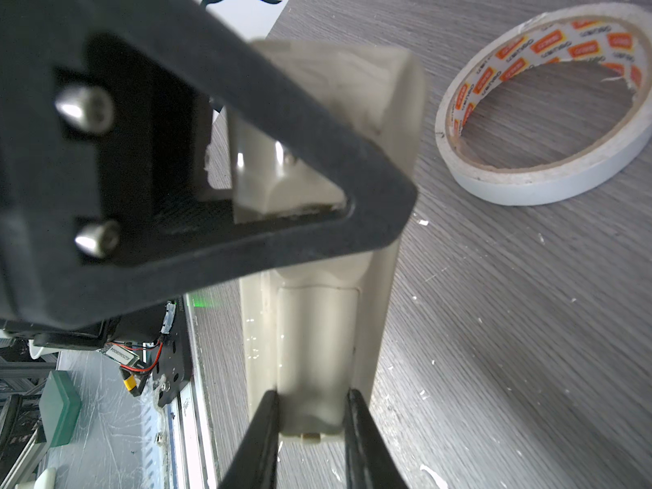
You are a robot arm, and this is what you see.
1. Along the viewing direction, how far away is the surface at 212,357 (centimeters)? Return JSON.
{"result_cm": 28.5}
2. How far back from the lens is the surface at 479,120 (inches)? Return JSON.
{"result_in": 7.2}
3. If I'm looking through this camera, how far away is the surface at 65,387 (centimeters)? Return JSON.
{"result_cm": 51.2}
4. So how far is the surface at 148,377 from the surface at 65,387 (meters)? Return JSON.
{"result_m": 0.349}
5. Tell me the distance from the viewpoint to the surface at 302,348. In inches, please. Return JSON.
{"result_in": 3.2}
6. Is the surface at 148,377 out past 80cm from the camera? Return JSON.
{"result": false}
